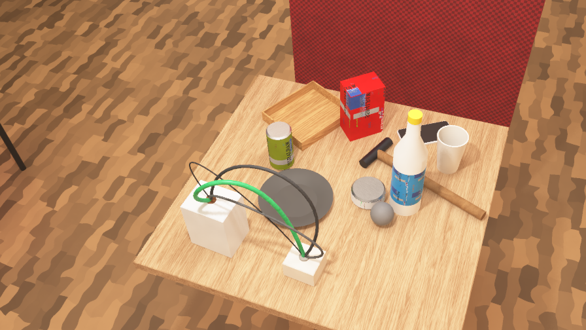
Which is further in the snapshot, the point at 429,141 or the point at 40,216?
the point at 40,216

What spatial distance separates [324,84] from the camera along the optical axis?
2.179 m

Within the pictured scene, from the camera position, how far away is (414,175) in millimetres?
1340

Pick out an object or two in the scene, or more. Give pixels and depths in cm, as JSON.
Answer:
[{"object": "ball", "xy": [382, 213], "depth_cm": 139.5}, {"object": "hammer", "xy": [428, 182], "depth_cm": 148.5}, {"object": "tray", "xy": [307, 114], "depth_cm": 171.3}, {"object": "cup", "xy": [448, 153], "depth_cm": 146.4}]

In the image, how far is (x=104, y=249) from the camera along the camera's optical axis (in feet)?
8.275

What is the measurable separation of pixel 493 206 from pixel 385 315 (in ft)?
4.719

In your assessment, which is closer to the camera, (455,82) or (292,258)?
(292,258)

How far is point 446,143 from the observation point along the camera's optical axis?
1.526 m

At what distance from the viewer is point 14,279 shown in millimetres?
2446

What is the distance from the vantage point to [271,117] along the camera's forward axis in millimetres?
1713

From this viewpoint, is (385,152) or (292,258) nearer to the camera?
(292,258)

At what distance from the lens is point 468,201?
4.719 ft

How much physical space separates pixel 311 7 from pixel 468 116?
0.646 meters

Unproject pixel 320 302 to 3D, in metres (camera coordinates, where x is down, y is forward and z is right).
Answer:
(0.301, 1.305, 0.061)

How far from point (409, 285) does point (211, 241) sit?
1.513 feet

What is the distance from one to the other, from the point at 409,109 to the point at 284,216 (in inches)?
25.09

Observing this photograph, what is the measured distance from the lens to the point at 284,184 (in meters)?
1.533

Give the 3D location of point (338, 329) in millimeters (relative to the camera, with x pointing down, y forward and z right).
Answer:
(348, 1259, 96)
